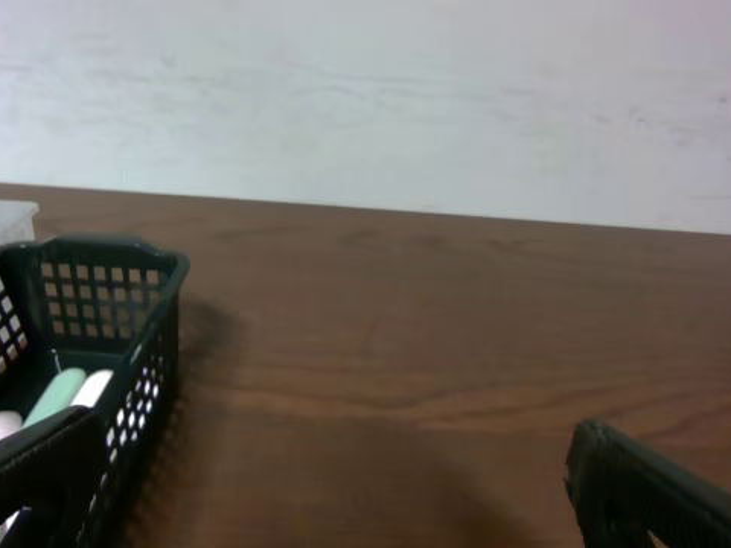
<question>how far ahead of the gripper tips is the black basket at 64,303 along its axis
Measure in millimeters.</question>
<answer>Roughly 230 mm ahead of the tips.</answer>
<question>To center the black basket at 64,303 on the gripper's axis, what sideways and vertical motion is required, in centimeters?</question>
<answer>It's 18.8 cm left and 9.2 cm down in the gripper's frame.</answer>
